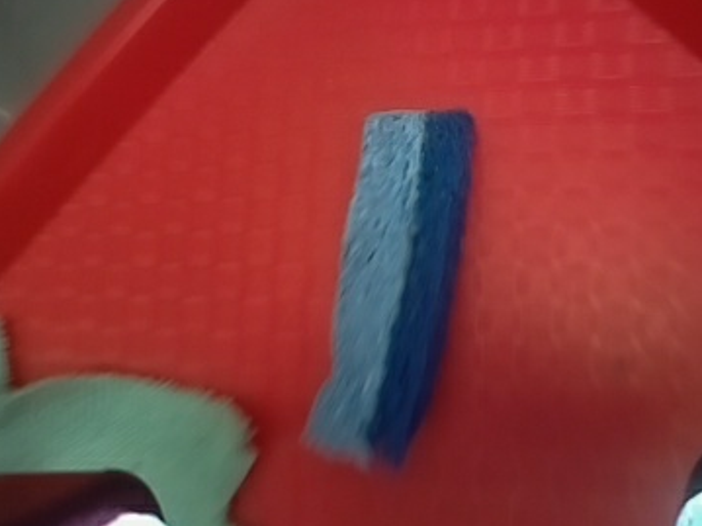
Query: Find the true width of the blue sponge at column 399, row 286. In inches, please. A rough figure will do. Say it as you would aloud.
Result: one inch
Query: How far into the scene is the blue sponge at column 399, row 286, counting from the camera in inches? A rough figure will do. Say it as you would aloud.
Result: six inches
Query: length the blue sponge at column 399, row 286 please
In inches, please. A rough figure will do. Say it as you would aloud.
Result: four inches
